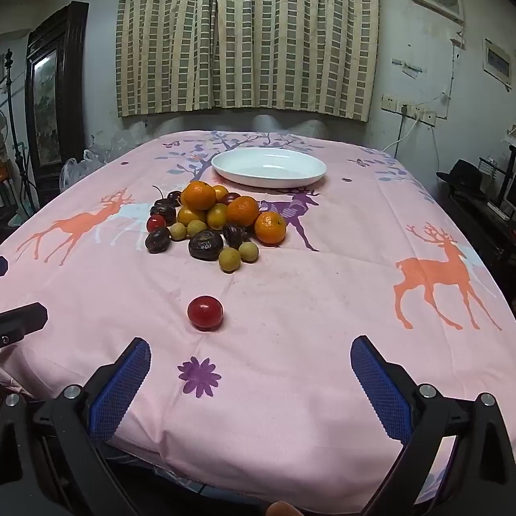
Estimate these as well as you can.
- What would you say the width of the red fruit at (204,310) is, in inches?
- Around 1.3 in, I'd say.
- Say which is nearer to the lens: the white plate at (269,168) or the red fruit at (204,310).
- the red fruit
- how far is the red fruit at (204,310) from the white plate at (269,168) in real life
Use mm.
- Best guess: 450 mm.
